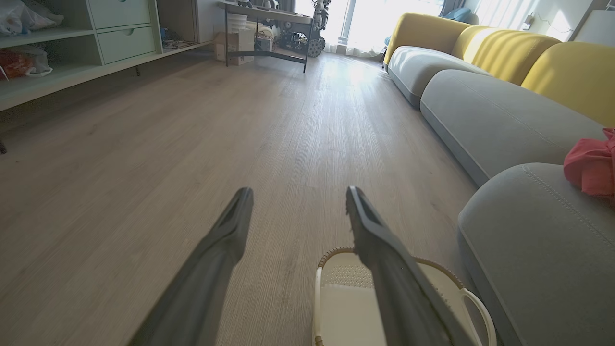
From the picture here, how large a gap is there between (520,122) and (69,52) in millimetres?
2067

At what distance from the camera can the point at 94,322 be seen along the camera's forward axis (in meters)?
0.444

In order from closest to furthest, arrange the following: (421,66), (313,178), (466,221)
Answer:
(466,221)
(313,178)
(421,66)

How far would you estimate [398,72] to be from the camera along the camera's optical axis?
7.579ft

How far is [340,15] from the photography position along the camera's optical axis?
11.898 ft

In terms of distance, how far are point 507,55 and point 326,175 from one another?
187.0 centimetres

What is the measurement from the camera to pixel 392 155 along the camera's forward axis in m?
1.188

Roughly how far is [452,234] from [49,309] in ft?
3.547

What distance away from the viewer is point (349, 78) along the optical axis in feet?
8.111

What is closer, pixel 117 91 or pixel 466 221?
pixel 466 221

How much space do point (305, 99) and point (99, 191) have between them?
4.349 ft

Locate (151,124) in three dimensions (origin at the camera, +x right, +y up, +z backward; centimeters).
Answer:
(-73.7, 19.7, -111.6)

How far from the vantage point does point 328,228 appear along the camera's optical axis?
729 millimetres

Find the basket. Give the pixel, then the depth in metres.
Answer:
[346, 289], 0.505 metres

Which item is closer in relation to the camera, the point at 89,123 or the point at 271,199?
the point at 271,199

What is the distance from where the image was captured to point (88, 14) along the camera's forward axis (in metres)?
1.020

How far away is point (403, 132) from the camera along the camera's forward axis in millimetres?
1457

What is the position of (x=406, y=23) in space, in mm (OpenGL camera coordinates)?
(1156, 1635, -2648)
